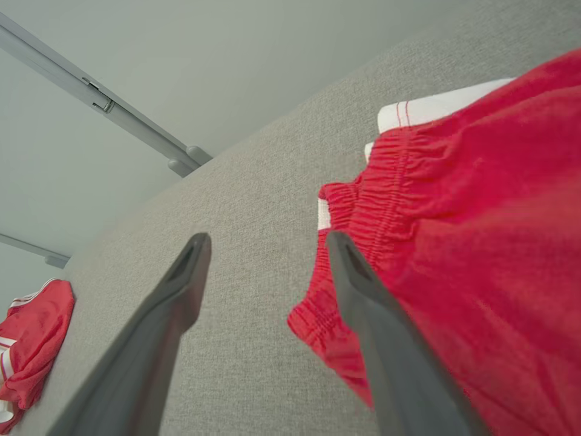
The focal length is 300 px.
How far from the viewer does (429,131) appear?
6.29 inches

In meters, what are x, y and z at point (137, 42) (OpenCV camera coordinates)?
(-0.264, -0.305, 0.483)

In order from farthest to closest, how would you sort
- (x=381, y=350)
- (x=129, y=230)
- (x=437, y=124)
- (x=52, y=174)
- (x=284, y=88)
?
(x=52, y=174), (x=284, y=88), (x=129, y=230), (x=437, y=124), (x=381, y=350)

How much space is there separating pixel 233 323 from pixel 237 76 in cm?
48.7

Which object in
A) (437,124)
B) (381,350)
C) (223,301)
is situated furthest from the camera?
(223,301)

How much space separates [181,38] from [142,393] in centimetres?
56.9

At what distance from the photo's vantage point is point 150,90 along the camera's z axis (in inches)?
22.16

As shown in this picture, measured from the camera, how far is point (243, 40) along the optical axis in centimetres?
49.3

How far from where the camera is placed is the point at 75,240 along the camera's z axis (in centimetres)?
106.4

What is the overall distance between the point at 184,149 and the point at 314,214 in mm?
589

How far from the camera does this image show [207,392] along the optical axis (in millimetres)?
193

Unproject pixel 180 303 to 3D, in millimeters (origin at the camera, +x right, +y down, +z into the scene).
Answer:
(-29, 23, 76)

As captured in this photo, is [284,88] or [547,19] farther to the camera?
[284,88]

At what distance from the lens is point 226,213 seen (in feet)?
0.900

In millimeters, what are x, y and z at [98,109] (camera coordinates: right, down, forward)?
(-407, -231, 585)

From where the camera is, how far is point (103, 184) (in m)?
0.796

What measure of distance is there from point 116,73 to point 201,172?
353 millimetres

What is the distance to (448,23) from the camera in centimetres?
23.6

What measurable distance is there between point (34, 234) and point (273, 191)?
1.222 m

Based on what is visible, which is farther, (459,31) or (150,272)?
(150,272)

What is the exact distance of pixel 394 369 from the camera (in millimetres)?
66

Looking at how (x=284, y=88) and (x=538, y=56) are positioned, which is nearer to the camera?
(x=538, y=56)

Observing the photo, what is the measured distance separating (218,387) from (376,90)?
247 mm
